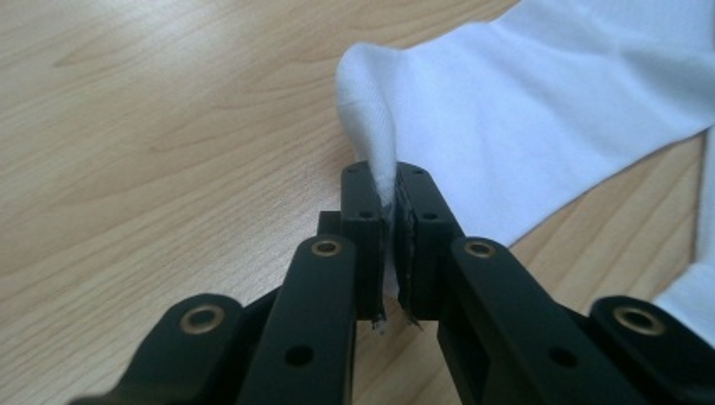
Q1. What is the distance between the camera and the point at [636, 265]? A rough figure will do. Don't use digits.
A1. twelve centimetres

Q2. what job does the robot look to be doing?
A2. handling or folding a white garment

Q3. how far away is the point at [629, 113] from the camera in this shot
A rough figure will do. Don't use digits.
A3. fourteen centimetres

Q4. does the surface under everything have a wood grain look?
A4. Yes, it has a light wood grain.

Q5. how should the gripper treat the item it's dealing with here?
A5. Keep a firm pinch on the edge and move slowly so the soft cloth doesn't slip or bunch up.

